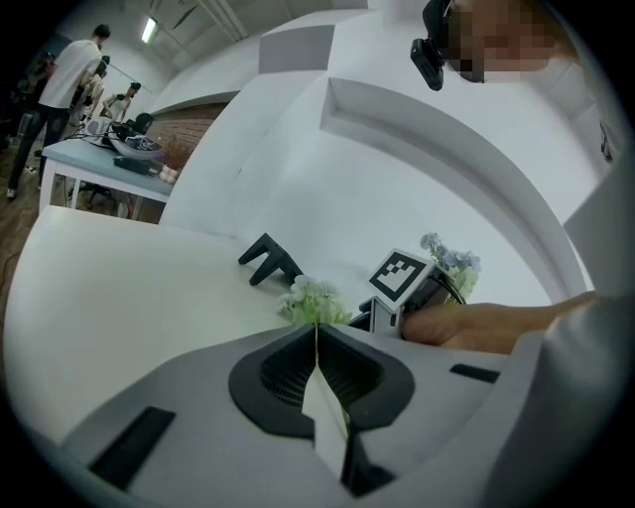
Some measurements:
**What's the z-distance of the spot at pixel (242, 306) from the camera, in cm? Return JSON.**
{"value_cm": 24.0}

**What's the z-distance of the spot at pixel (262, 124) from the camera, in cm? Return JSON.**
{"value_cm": 37.8}

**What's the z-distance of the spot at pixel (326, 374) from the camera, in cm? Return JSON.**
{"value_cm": 9.3}

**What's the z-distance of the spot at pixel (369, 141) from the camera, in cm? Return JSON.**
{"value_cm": 48.5}

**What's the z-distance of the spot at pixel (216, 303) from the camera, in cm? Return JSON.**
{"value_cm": 20.7}

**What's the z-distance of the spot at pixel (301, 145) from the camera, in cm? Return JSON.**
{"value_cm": 51.5}

